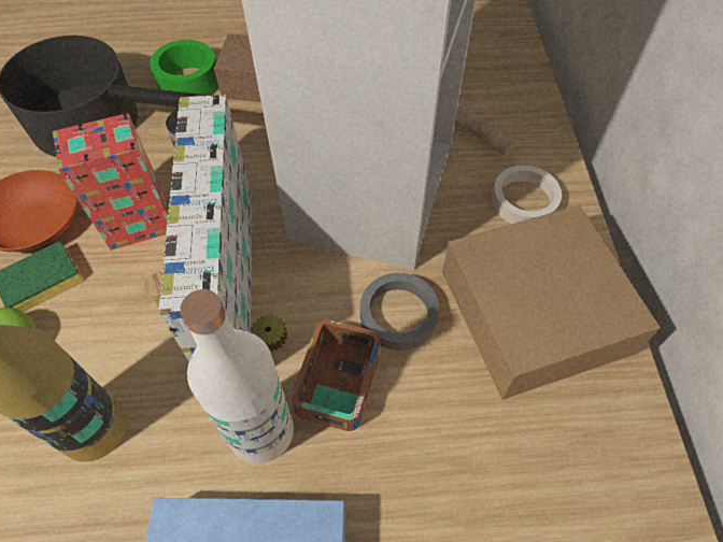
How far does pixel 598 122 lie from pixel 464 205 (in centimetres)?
26.6

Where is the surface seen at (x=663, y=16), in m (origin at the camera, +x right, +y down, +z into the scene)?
(0.373, -0.315, 0.731)

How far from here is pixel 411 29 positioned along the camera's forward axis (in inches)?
20.03

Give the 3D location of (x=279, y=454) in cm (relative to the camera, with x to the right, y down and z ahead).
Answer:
(-9.3, 20.7, 68.3)

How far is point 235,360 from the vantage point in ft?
1.65

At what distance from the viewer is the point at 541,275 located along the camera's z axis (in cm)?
72.5

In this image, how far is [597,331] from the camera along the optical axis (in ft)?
2.25

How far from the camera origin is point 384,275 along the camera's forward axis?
2.583 ft

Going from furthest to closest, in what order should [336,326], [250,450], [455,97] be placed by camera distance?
[455,97], [336,326], [250,450]

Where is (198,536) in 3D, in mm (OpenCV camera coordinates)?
(-158, 258, 592)

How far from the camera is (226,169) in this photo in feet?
2.25

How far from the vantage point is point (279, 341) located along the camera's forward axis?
0.74m

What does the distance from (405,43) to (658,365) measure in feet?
1.82

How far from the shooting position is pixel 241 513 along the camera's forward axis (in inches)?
23.70

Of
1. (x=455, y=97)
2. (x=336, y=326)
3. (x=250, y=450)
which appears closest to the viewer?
(x=250, y=450)

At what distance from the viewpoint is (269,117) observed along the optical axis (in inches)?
25.66

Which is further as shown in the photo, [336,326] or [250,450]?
[336,326]

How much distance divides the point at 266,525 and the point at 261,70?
44.9cm

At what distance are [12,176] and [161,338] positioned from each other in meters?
0.34

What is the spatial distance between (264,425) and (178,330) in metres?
0.13

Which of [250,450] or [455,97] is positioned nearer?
[250,450]

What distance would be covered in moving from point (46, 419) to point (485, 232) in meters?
0.53
